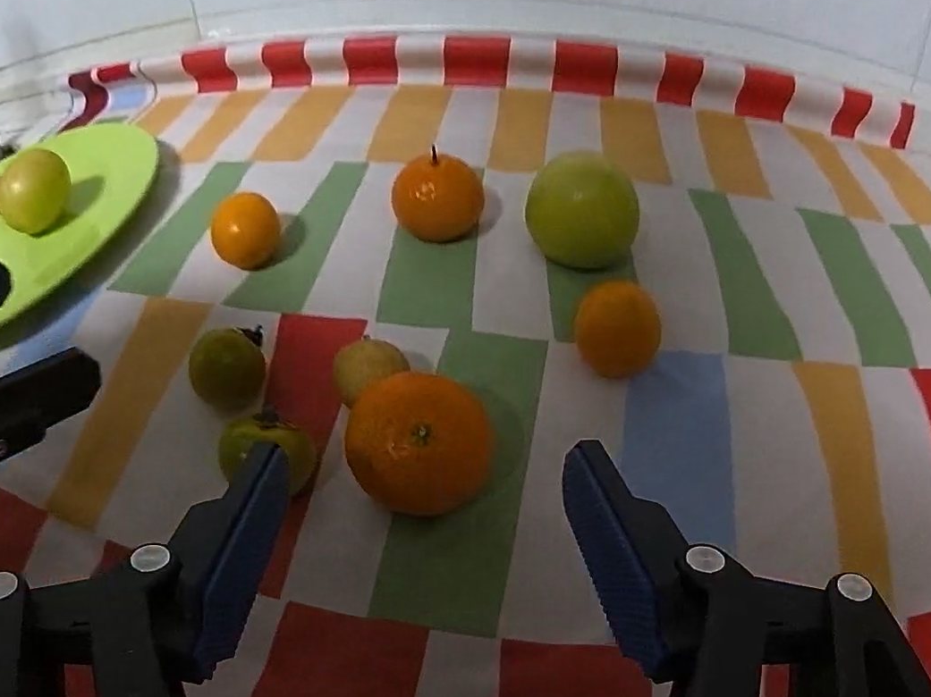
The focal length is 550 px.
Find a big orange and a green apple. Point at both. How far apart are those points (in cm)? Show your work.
Big orange: at (420, 434), depth ≈ 14.0 cm
Green apple: at (579, 213), depth ≈ 20.9 cm
Offset across the image ≈ 9.3 cm
Depth offset = 20.9 - 14.0 = 6.9 cm
Total distance = √(offset across the image² + depth offset²) = √(9.3² + 6.9²) = 11.6 cm
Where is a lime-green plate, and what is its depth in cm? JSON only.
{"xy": [113, 160], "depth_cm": 31.3}
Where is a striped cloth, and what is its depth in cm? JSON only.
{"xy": [858, 394], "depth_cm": 17.1}
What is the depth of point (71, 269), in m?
0.22
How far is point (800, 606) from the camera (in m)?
0.06
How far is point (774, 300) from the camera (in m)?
0.21
